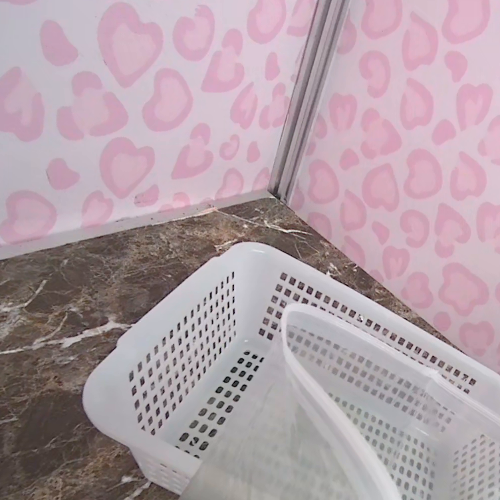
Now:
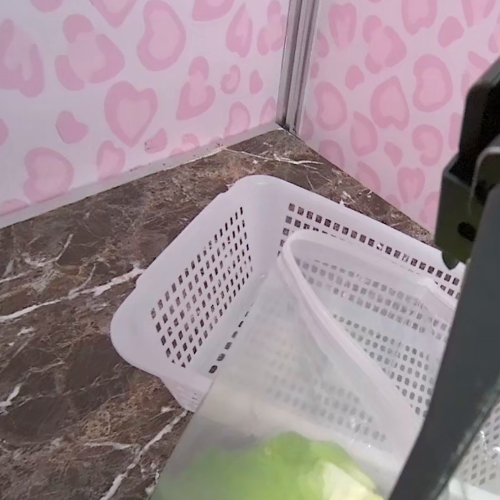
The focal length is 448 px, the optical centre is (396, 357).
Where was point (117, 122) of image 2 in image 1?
[110, 174]
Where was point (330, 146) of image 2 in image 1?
[319, 218]
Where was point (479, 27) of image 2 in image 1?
[471, 132]
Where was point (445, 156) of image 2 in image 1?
[430, 241]
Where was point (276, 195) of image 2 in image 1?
[270, 263]
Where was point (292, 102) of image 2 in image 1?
[286, 173]
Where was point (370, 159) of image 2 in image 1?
[356, 235]
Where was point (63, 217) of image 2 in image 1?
[38, 261]
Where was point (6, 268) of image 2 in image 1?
out of view
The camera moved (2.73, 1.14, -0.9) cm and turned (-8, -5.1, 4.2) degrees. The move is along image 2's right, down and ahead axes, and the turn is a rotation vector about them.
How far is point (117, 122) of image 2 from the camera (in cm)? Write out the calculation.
Same point in image 1: (110, 174)
Lens distortion: small, but non-square pixels can throw off triangulation
Depth: about 55.2 cm
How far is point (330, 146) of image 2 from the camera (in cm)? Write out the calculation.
Same point in image 1: (319, 218)
Lens distortion: small, but non-square pixels can throw off triangulation
Depth: about 81.6 cm
